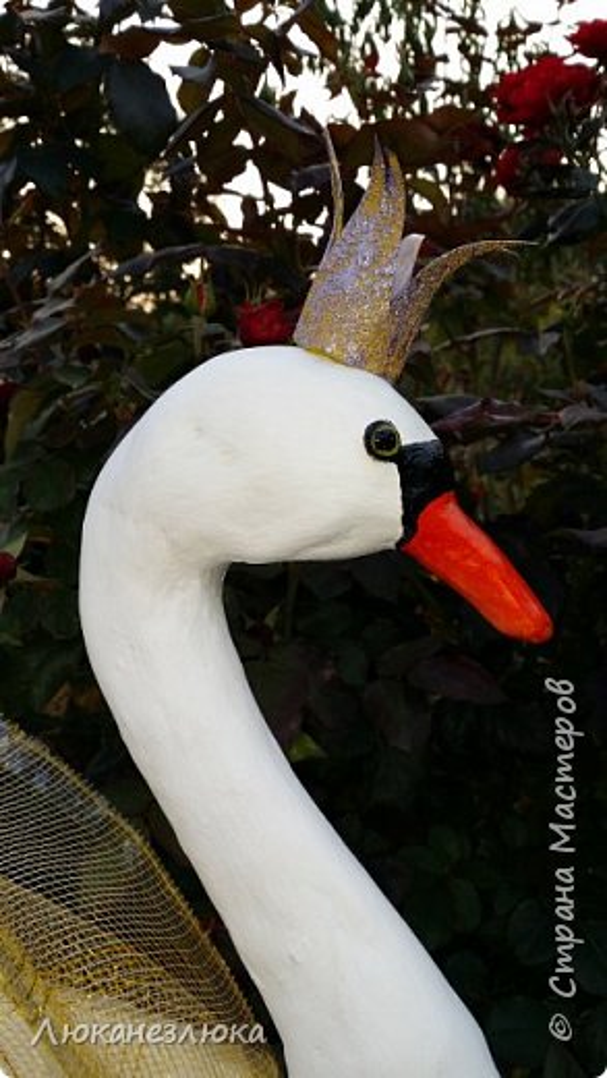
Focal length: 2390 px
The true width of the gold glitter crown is 0.3 feet.
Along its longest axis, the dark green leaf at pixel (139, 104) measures 0.2 feet.
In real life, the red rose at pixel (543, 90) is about 0.2 feet long.
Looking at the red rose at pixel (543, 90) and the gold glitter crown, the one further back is the red rose.
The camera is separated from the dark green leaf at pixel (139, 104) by 4.9 feet.
